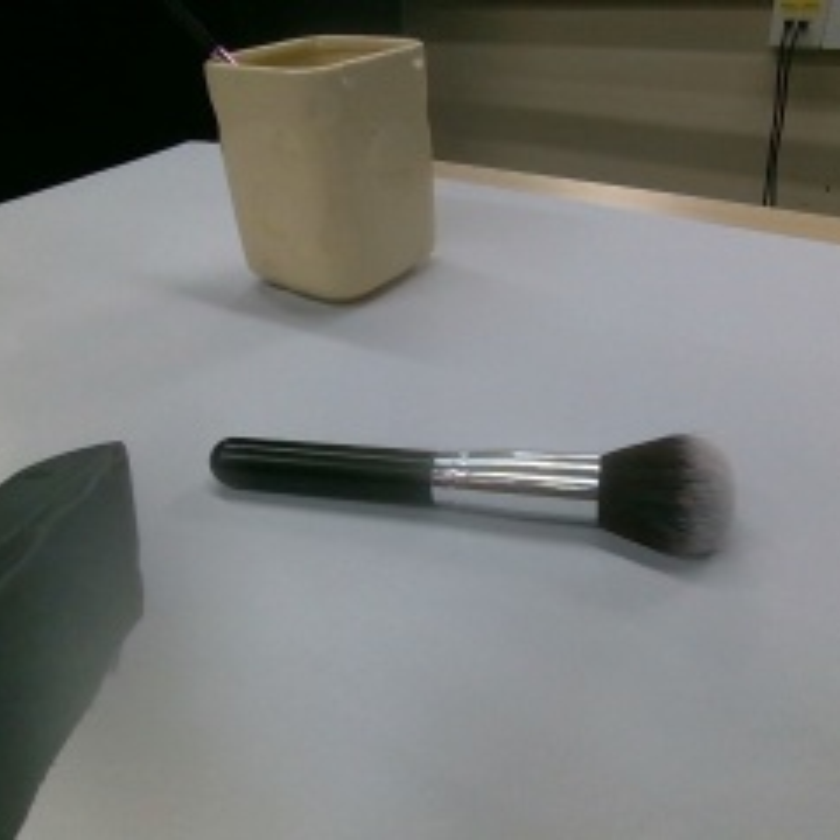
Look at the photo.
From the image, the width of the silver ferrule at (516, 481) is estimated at 0.7 inches.
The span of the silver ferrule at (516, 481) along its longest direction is 2.0 inches.
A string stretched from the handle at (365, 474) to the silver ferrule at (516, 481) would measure 1.9 inches.
